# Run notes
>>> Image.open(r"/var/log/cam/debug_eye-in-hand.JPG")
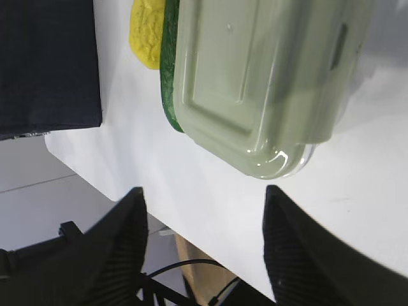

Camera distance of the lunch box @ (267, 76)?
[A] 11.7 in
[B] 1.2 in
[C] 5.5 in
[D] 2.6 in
C
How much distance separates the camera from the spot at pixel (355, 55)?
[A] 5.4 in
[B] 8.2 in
A
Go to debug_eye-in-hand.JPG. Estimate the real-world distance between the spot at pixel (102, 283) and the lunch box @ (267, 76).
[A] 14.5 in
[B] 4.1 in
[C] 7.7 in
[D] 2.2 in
B
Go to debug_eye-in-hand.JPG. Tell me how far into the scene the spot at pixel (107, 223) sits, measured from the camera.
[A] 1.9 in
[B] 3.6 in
B
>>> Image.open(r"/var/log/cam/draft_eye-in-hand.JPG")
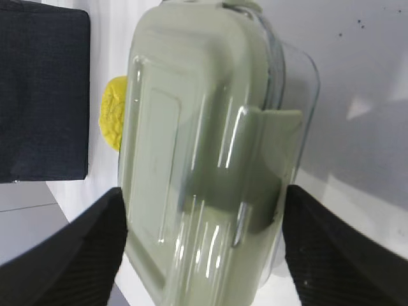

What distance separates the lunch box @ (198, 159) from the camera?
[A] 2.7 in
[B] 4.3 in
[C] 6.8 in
B
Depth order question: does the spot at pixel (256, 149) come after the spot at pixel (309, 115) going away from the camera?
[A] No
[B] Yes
A
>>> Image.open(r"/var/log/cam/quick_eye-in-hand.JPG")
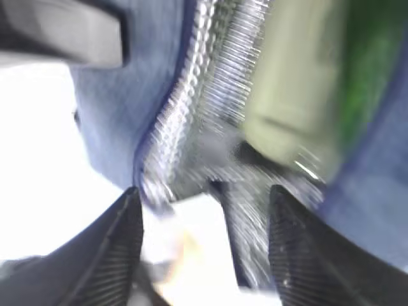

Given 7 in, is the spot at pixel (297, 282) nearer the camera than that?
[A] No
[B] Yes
B
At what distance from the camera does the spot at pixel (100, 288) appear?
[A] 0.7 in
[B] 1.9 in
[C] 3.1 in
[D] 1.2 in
C
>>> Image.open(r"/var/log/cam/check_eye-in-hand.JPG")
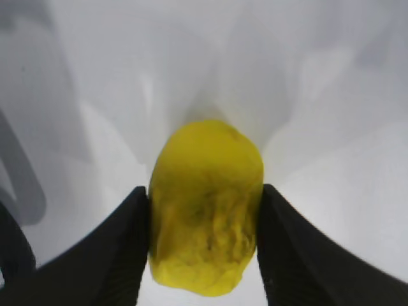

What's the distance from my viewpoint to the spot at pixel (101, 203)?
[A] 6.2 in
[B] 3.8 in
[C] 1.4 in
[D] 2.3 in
A
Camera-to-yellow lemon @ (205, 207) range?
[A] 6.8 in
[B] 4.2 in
B
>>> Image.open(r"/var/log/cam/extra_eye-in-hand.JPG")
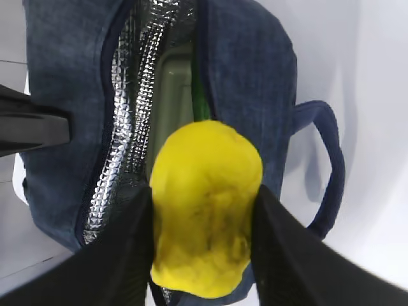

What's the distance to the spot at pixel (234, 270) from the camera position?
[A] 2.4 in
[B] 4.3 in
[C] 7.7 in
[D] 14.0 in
B
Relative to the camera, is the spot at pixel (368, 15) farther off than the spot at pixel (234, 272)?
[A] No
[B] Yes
B
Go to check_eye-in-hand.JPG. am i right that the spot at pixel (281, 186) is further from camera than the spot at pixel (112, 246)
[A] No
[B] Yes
B
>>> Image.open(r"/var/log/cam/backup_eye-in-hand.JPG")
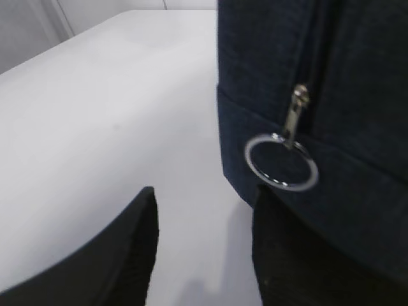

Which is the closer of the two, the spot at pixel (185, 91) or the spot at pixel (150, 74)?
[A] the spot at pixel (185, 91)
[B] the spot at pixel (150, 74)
A
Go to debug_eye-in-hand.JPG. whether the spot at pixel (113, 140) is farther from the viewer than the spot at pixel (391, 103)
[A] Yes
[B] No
A
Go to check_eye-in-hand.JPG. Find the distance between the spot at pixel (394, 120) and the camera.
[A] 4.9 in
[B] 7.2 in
A
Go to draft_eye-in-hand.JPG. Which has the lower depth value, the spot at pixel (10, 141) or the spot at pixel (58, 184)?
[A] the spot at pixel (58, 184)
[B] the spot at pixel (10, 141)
B
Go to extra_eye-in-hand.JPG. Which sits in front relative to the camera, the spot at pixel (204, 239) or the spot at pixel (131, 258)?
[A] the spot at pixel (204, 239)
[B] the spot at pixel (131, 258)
B
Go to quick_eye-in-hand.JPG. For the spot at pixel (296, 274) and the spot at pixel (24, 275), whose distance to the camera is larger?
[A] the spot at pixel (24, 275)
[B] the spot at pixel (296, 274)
B
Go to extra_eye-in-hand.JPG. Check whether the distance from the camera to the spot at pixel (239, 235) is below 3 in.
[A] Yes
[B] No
B
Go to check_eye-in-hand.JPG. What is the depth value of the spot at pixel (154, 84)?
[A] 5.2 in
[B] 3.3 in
A
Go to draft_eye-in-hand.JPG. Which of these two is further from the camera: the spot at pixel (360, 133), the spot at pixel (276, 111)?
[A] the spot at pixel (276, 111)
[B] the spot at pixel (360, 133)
B
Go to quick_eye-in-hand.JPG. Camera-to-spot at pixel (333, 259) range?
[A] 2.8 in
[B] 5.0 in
A
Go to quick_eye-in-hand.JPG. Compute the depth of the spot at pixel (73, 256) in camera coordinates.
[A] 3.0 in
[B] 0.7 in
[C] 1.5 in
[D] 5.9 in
A
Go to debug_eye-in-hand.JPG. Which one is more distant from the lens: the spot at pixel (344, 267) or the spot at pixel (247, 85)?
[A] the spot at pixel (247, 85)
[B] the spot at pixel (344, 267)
A
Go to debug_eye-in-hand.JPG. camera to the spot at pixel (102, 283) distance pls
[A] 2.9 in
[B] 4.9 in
A
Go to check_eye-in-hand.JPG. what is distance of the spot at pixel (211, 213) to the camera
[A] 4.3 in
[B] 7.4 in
A
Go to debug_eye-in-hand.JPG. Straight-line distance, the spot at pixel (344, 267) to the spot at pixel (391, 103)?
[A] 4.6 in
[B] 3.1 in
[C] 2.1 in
A
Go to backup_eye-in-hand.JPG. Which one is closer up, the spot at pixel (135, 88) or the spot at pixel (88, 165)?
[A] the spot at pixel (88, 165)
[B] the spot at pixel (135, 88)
A
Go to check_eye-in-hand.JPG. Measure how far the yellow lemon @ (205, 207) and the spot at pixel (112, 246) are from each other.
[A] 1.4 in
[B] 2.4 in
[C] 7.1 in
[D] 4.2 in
A
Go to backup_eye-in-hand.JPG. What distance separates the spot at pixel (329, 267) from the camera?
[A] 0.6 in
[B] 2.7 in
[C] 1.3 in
B
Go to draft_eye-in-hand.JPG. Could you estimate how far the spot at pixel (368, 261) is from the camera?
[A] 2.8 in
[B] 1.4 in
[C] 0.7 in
A
